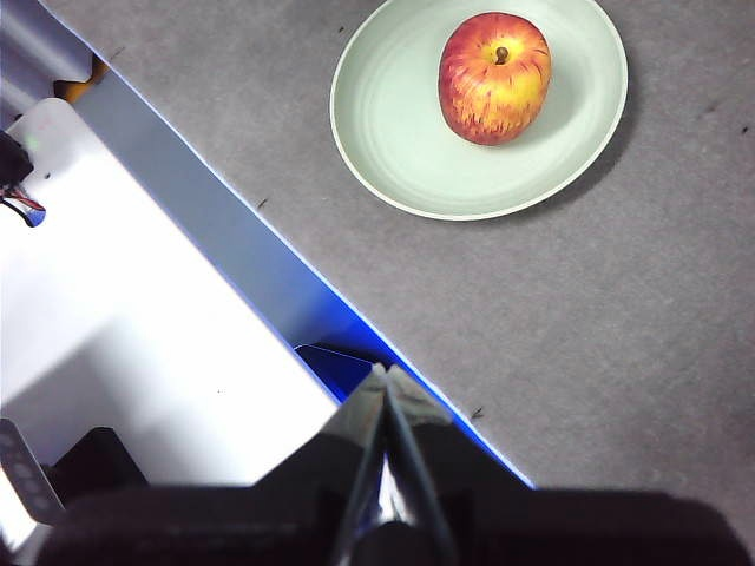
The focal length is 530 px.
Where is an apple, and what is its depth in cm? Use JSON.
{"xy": [494, 77], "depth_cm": 31.1}
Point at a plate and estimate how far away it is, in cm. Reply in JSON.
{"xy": [401, 131], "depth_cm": 39.2}
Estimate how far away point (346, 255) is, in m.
0.375
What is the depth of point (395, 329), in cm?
35.2
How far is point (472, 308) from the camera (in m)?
0.345
